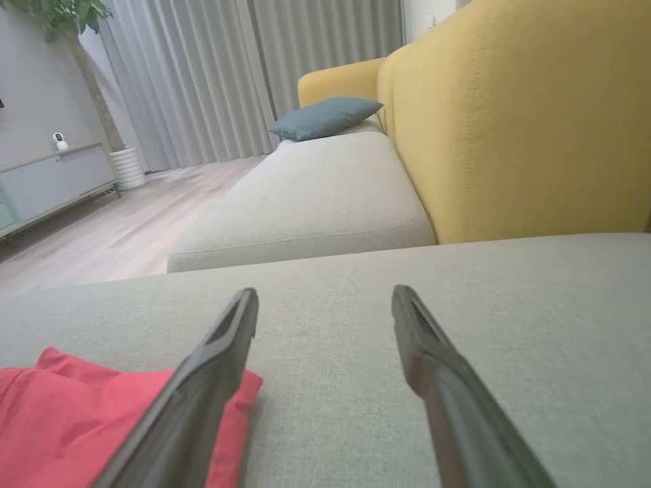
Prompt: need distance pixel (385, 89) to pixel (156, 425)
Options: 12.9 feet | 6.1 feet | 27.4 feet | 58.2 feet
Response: 6.1 feet

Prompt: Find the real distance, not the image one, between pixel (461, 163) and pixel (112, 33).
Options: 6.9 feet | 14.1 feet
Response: 14.1 feet

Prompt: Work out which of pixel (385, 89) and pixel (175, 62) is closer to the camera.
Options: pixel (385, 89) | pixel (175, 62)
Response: pixel (385, 89)

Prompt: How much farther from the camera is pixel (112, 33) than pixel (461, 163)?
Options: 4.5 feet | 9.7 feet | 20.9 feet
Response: 9.7 feet

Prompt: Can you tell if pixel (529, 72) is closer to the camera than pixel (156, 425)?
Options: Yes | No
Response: No

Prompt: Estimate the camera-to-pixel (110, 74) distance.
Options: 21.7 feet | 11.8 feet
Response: 11.8 feet

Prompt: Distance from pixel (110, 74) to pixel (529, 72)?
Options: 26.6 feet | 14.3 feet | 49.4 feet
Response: 14.3 feet

